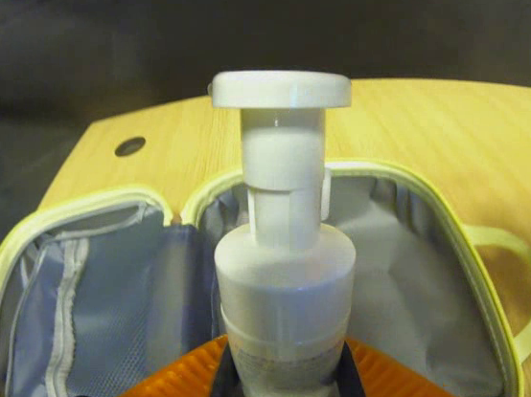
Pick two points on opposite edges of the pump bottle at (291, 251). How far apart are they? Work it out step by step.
Actual size ≈ 4.6 cm
Endpoints: (215, 253), (355, 250)
Size in pixels = √((355 - 215)² + (253 - 250)²) = 140 px
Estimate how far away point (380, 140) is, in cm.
44.1
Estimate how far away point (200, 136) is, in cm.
49.4
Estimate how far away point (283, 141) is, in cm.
7.7
